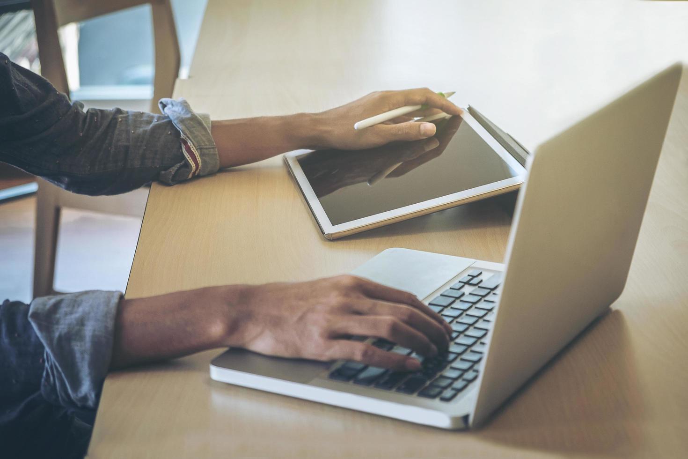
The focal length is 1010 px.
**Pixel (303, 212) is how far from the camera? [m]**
The depth is 1.104m.

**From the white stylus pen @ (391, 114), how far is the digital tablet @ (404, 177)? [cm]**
approx 12.7cm

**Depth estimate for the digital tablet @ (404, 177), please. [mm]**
It's roughly 1097mm from the lens.

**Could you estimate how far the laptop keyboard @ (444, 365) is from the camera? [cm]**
Depth: 80.1cm.

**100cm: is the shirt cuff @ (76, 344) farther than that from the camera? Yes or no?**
no

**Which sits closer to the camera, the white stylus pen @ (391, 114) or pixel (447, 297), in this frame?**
The nearer one is pixel (447, 297).

